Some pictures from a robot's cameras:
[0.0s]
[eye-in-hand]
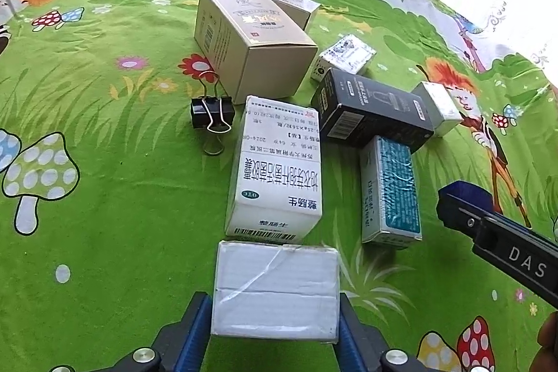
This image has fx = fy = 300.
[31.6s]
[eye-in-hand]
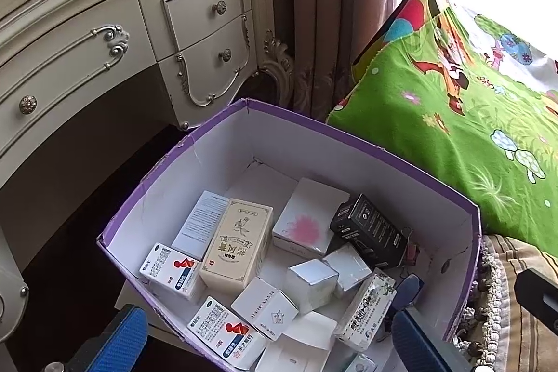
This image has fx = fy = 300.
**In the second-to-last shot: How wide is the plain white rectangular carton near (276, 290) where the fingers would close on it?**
Width-wise, the plain white rectangular carton near (276, 290) comes in at 1.7 inches.

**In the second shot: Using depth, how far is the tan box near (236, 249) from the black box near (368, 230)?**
The straight-line distance between the tan box near (236, 249) and the black box near (368, 230) is 5.4 inches.

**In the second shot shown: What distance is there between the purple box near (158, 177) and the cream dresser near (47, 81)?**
Going straight from the purple box near (158, 177) to the cream dresser near (47, 81) covers 9.9 inches.

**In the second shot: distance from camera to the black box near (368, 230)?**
Measured from the camera, the black box near (368, 230) is 11.7 inches away.

